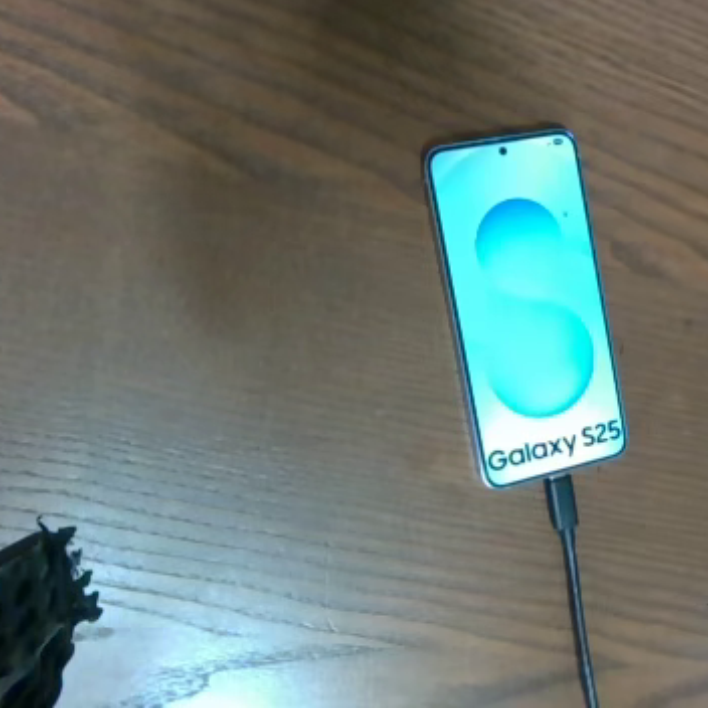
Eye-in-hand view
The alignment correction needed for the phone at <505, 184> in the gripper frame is 5 centimetres right and 1 centimetre up.
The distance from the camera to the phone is 27 centimetres.
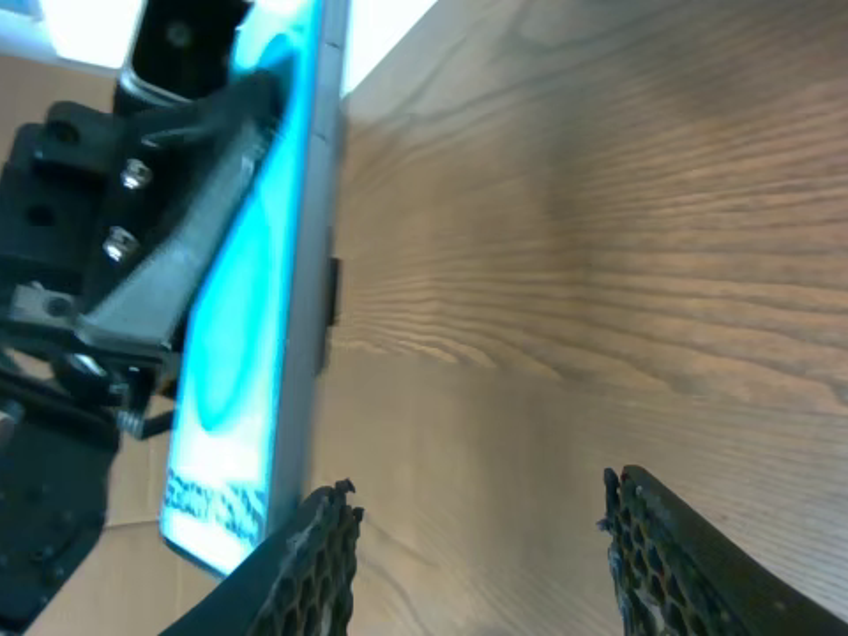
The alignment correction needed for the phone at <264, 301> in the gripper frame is 4 centimetres left and 3 centimetres up.
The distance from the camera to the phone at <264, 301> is 11 centimetres.
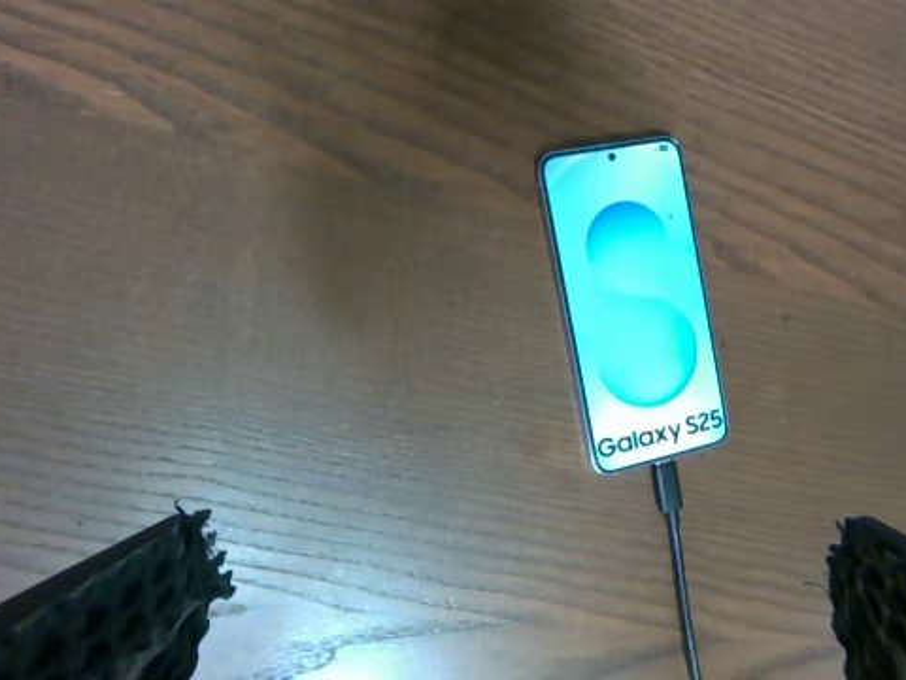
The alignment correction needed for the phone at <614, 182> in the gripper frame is 5 centimetres right and 2 centimetres up.
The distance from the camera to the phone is 27 centimetres.
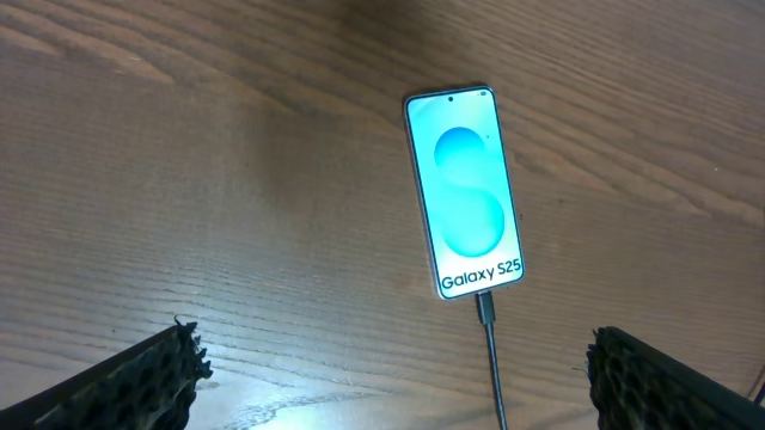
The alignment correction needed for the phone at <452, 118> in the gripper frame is 5 centimetres right and 1 centimetre up.
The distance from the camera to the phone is 27 centimetres.
